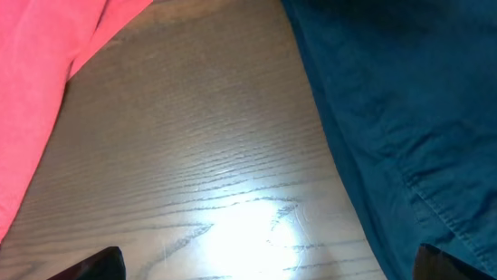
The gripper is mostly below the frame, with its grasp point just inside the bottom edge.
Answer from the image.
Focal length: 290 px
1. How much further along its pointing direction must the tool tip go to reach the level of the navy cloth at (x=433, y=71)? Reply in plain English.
The axial distance from the jaws to the navy cloth at (x=433, y=71) is 163 mm.
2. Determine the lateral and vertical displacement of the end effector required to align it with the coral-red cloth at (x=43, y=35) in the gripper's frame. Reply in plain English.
The alignment correction needed for the coral-red cloth at (x=43, y=35) in gripper coordinates is 192 mm to the left and 66 mm up.
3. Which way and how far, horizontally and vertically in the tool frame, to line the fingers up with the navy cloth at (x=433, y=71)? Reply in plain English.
To center the navy cloth at (x=433, y=71) on the tool axis, the gripper moves 128 mm to the right and 41 mm up.
